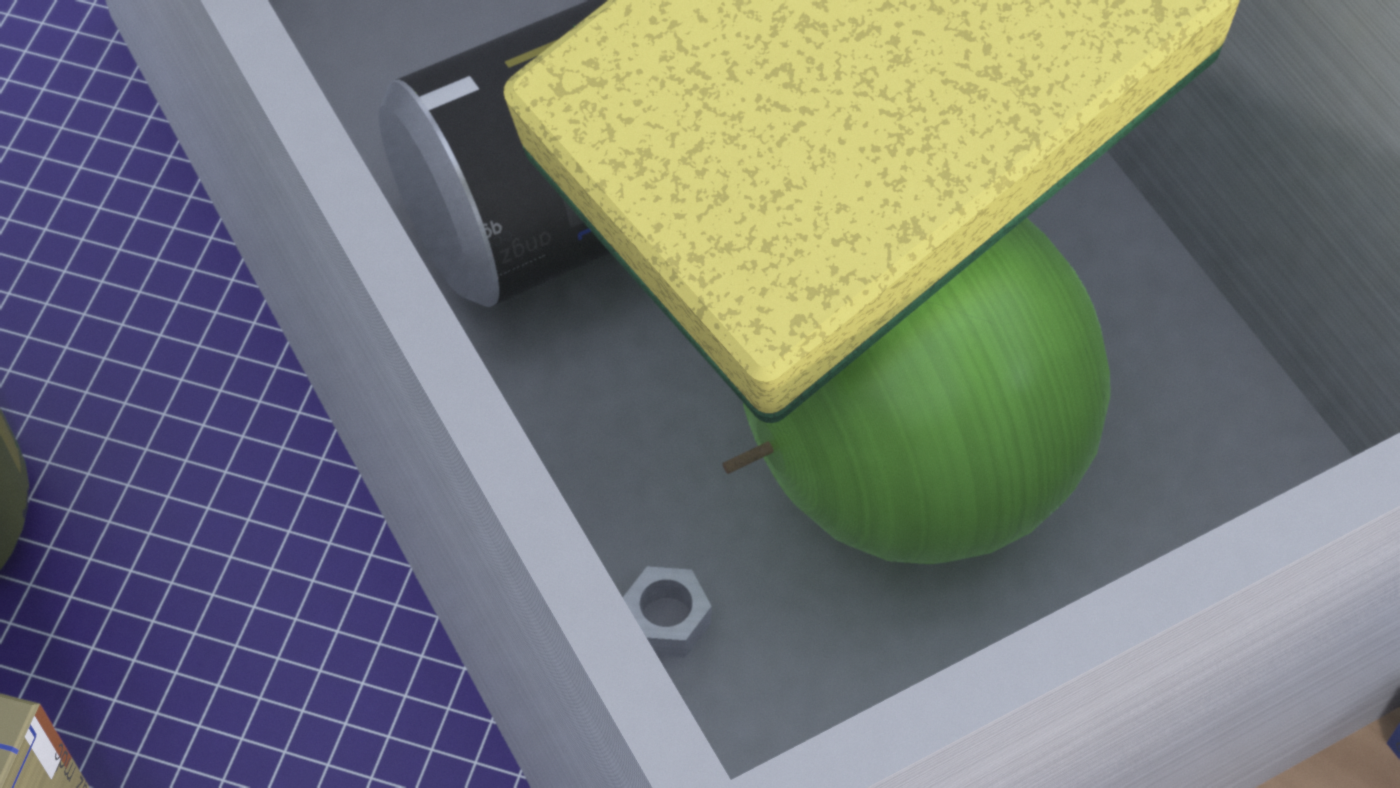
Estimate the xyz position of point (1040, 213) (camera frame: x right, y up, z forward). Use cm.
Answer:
(7.9, 4.2, 52.9)

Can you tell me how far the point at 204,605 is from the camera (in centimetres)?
48.0

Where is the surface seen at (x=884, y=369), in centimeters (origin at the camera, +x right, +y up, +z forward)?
(3.4, 0.5, 42.5)

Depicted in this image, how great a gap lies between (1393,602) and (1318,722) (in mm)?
50

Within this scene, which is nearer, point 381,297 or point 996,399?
point 381,297

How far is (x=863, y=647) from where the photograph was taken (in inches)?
18.57

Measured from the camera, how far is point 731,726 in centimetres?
46.2

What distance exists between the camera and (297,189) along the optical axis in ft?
1.31

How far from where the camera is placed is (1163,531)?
0.49 metres

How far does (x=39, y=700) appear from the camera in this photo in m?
0.47

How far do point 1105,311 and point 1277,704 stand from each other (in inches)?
4.94

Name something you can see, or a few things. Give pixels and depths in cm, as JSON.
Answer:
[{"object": "nut", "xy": [676, 589], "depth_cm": 47.3}]

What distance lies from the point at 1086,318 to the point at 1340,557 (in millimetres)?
93

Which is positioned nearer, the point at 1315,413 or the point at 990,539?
the point at 990,539

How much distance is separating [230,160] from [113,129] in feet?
0.29

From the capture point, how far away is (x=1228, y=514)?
0.49 metres

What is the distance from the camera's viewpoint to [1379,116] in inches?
17.07
